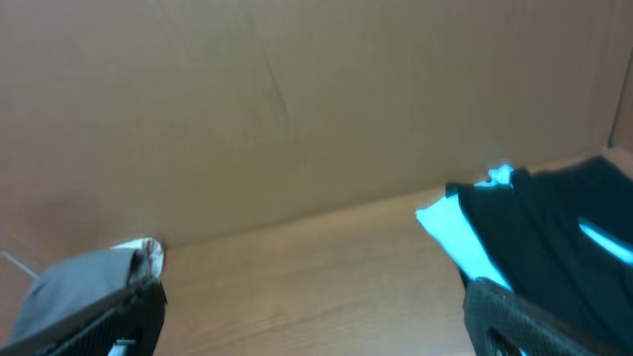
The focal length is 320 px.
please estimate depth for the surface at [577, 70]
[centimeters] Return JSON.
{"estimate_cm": 62.4}
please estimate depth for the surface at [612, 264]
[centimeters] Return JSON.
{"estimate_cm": 48.8}
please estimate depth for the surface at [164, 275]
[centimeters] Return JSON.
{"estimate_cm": 81.5}
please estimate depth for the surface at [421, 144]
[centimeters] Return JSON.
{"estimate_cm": 71.9}
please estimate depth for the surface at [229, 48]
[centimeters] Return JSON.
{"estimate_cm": 58.4}
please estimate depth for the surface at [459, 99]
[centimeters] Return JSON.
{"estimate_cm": 65.8}
